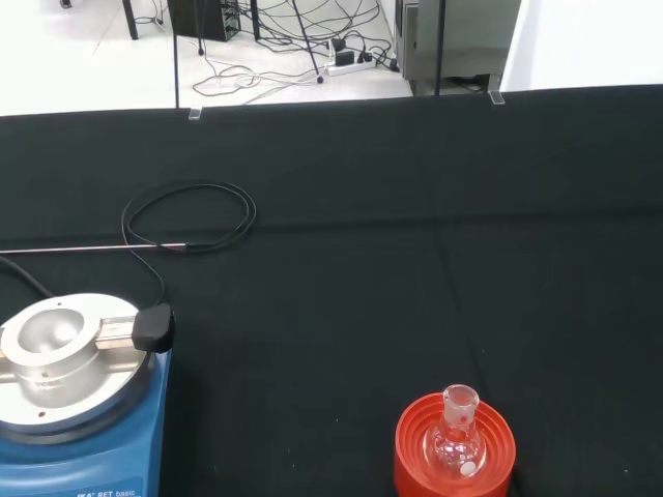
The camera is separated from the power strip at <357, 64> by 2.73 meters.
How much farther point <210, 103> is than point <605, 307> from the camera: 1.80 meters.
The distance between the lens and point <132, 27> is 2.91 meters.
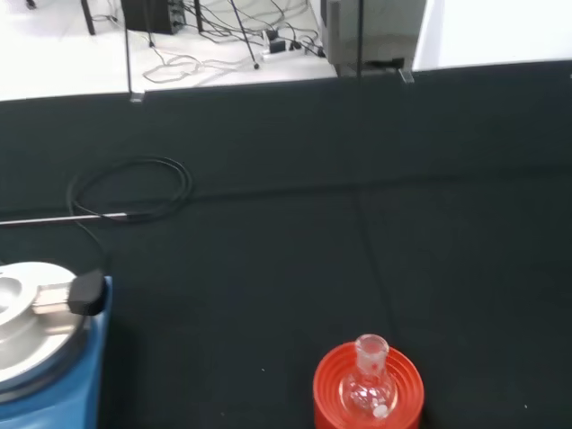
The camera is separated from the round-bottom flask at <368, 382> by 0.46 meters.
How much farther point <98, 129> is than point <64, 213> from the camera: 0.16 meters.
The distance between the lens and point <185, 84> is 2.48 meters.
